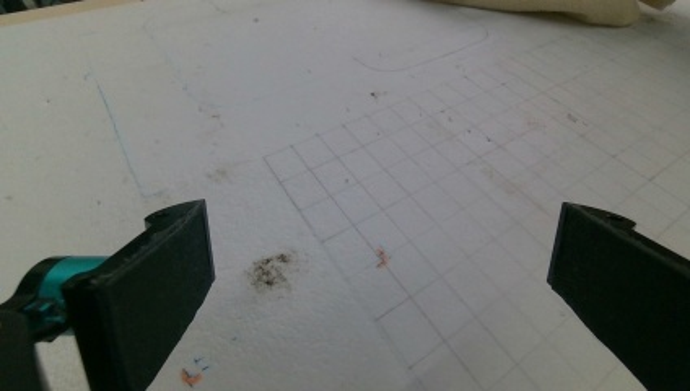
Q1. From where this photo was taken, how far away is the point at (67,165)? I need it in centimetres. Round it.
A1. 21 cm

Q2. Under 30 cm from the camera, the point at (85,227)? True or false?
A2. true

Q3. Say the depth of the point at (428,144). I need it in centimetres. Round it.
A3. 23 cm

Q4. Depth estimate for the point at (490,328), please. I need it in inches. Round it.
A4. 6 in

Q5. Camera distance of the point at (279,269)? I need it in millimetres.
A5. 172 mm

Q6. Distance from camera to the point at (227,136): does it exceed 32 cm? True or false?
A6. false

